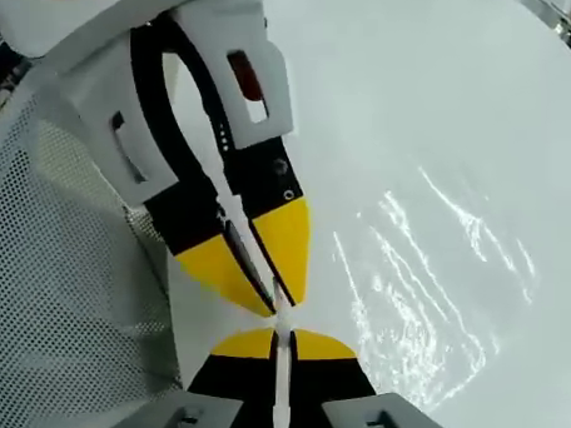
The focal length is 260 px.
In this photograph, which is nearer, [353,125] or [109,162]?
[109,162]

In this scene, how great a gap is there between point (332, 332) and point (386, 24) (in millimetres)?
405

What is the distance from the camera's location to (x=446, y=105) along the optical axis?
0.769 feet

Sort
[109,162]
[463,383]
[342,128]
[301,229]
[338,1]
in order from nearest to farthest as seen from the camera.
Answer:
[109,162] < [301,229] < [463,383] < [342,128] < [338,1]

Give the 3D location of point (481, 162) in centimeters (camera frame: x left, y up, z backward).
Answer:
(-19.6, 4.9, -20.7)

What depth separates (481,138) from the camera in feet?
0.712

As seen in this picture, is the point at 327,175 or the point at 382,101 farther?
the point at 382,101

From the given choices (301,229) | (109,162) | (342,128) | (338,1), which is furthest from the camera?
(338,1)

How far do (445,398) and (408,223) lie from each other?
14.9 centimetres

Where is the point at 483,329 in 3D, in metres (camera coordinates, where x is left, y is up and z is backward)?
(-0.161, -0.096, -0.154)

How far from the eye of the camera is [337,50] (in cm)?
27.5

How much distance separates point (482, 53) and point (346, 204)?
0.375 meters

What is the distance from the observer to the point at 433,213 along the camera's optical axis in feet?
0.636

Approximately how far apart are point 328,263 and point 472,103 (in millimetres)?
258

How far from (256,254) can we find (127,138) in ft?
0.415

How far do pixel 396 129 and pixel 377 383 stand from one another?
0.712 feet

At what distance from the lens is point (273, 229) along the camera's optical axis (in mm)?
105

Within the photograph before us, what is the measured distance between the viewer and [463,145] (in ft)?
0.705

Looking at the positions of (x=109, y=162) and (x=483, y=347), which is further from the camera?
(x=483, y=347)

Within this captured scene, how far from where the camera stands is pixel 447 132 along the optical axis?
22.2 cm

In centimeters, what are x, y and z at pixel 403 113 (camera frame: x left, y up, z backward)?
(-11.9, 10.0, -23.3)

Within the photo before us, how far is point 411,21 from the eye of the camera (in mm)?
304

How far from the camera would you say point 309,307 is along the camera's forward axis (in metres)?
0.177
